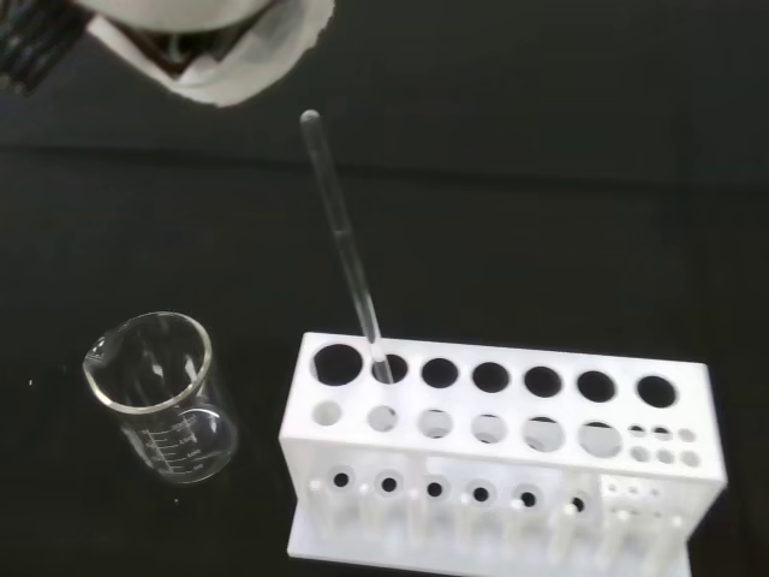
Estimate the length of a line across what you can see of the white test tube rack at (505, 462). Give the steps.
Real size ~ 22.2 cm
Opposite edges: (281, 445), (724, 481)
Size in the image = sqrt((724 - 281)**2 + (481 - 445)**2) = 444 px
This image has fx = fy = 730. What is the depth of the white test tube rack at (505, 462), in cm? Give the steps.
Depth = focal length * real size / size in the image = 730 * 22.2 / 444 = 36.5 cm
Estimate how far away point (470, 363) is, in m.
0.404
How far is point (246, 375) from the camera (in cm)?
51.7
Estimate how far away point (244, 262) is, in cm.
58.7
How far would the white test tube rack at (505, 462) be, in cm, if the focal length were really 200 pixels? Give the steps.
Depth = focal length * real size / size in the image = 200 * 22.2 / 444 = 10.0 cm
